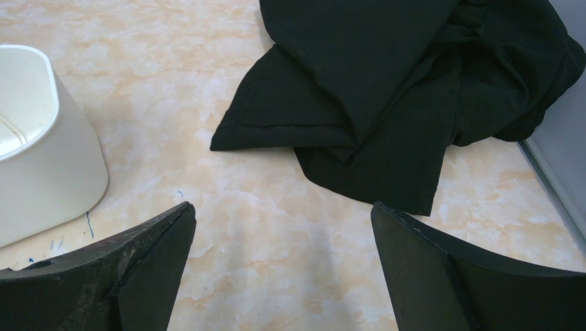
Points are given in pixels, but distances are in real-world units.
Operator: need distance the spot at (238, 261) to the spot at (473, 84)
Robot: Close to 0.220 m.
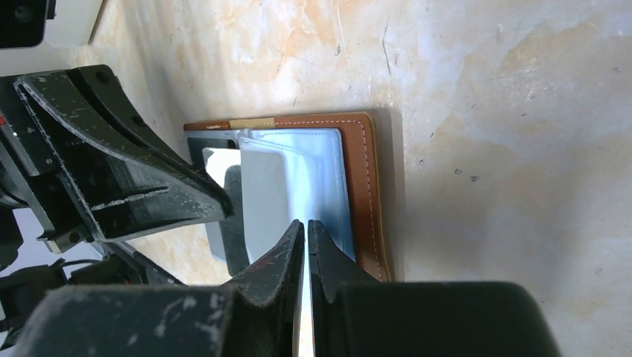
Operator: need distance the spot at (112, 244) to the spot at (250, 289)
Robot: Close to 0.533 m.
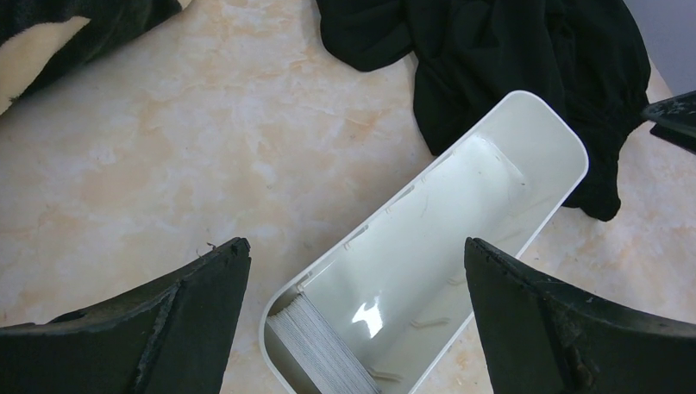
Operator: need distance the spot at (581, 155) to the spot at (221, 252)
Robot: Close to 0.348 m.
